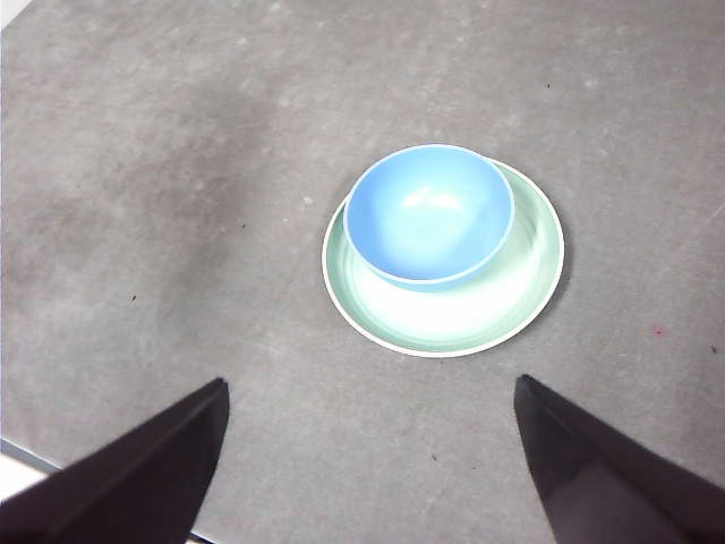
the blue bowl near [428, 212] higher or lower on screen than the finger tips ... higher
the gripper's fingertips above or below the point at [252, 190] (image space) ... below
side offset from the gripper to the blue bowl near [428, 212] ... 54 millimetres to the right
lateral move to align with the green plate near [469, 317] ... 80 millimetres to the right
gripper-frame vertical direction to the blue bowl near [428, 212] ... down
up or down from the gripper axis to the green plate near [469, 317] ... down
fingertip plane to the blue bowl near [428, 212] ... 362 millimetres
